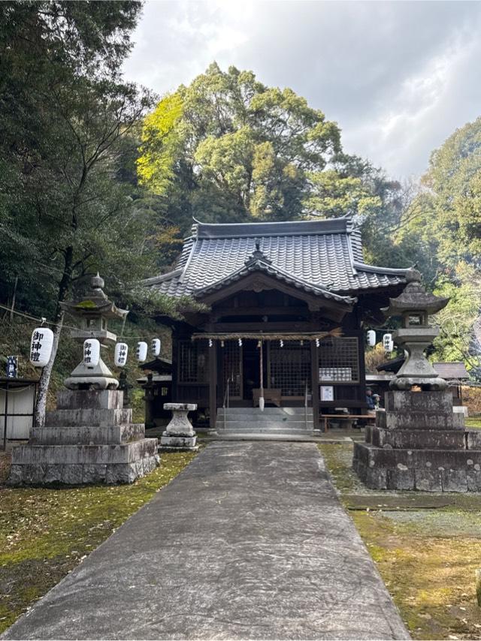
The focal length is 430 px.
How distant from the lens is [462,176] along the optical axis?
37.3 m

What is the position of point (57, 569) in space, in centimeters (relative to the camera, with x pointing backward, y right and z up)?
(-329, -139, -190)

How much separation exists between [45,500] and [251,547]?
3504mm

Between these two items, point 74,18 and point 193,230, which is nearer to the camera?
point 74,18

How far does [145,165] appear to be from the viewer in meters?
26.4

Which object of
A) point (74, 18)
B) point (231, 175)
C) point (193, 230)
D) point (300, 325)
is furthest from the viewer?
point (231, 175)

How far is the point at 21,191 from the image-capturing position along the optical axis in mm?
10289

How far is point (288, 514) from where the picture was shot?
4461 mm

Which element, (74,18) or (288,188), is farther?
(288,188)

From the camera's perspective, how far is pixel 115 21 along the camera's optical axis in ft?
35.4

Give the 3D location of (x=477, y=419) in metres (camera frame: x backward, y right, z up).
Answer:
(-19.77, 10.83, -4.55)

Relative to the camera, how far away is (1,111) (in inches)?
448

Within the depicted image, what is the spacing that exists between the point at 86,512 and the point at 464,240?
82.5 ft

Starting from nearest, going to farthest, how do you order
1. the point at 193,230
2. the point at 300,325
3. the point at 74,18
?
the point at 74,18
the point at 300,325
the point at 193,230

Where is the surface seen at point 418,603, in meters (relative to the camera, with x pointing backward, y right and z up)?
(-2.63, 1.08, -1.73)

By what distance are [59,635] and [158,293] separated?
1063 cm

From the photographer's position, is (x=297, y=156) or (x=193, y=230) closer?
(x=193, y=230)

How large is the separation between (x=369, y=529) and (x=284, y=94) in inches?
1445

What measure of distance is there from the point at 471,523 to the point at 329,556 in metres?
2.03

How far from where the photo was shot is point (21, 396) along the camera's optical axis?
12320 mm

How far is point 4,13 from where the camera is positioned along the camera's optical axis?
9086 mm

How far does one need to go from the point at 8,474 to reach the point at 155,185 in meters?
25.8

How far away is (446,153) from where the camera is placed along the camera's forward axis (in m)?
42.9
